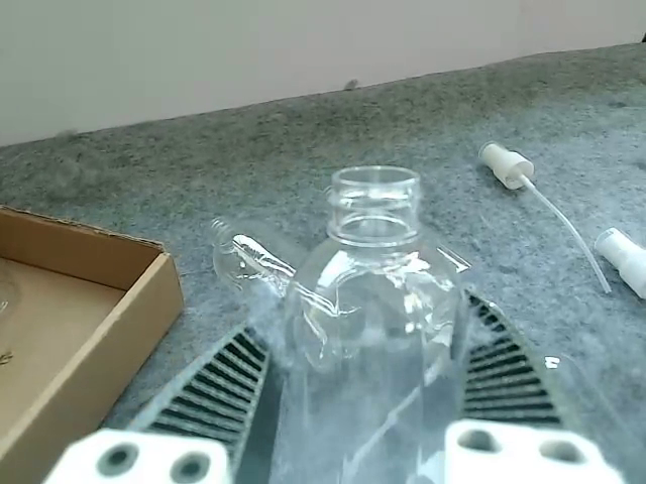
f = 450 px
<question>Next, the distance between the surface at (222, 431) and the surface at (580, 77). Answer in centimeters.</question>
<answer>63.8</answer>
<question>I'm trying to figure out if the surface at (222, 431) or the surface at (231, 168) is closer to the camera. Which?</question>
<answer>surface at (222, 431)</answer>
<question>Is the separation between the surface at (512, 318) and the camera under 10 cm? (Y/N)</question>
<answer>N</answer>
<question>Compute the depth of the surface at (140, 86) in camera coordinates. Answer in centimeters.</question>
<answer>41.8</answer>
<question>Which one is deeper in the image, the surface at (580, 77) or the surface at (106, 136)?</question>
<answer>surface at (580, 77)</answer>
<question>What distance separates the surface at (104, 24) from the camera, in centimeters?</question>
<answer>37.5</answer>
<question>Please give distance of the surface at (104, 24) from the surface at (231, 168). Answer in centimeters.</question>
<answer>15.4</answer>
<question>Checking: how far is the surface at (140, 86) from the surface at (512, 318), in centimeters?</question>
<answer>36.6</answer>
